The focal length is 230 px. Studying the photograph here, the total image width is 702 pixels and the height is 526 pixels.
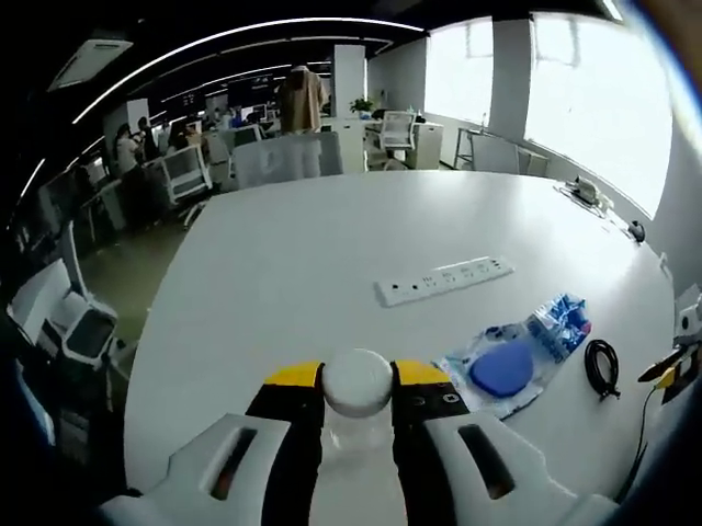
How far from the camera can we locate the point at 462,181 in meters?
0.794

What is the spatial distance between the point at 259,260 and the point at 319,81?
7.907 feet

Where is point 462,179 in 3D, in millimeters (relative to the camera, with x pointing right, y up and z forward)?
(414, 322, 818)

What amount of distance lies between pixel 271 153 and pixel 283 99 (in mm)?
1756

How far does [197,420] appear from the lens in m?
0.185

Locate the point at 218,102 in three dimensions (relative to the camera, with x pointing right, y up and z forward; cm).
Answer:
(-196.5, 222.6, 225.5)

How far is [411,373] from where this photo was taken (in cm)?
9.4

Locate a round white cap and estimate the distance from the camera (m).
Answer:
(358,384), 0.091 m

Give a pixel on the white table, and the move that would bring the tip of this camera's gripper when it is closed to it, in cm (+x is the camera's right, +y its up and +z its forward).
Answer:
(296, 274), offset (-10.6, 2.5, 27.5)

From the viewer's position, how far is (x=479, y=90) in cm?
228.0

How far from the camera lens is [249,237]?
0.495 m

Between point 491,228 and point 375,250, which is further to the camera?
point 491,228

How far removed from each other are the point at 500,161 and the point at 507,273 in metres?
1.178

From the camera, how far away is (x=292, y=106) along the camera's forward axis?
1934 mm

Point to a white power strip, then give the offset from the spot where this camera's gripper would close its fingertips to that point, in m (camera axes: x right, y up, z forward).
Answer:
(443, 279), offset (0.151, 0.016, 0.259)

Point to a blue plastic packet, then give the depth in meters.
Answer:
[516,364], 0.236 meters

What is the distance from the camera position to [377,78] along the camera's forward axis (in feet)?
15.857

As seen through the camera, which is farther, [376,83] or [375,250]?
[376,83]

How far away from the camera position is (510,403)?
7.70 inches

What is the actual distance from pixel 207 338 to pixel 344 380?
304mm

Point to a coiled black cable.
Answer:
(601, 369)

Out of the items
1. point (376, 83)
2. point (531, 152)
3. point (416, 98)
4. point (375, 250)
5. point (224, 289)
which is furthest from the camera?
point (376, 83)
